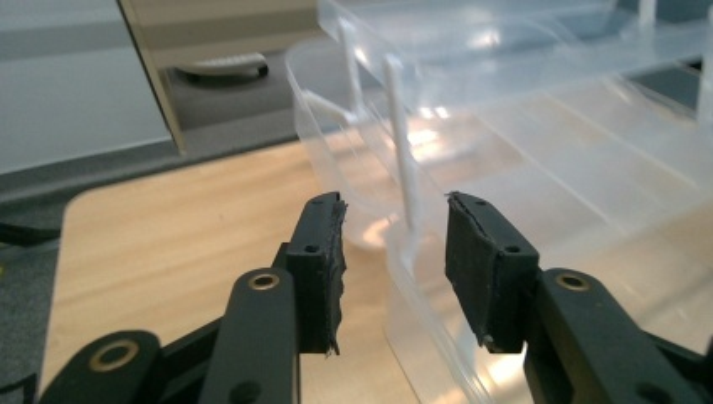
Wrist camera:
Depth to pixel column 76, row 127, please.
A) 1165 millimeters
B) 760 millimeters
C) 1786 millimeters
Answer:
A)
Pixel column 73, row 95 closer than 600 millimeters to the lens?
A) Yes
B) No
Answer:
B)
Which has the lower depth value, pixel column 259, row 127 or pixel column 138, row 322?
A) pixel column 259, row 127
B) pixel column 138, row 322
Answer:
B)
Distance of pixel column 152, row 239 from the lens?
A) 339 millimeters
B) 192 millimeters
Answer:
A)
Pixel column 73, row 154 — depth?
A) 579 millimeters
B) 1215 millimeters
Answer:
B)
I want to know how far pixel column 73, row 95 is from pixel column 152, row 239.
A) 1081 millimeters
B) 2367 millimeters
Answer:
A)
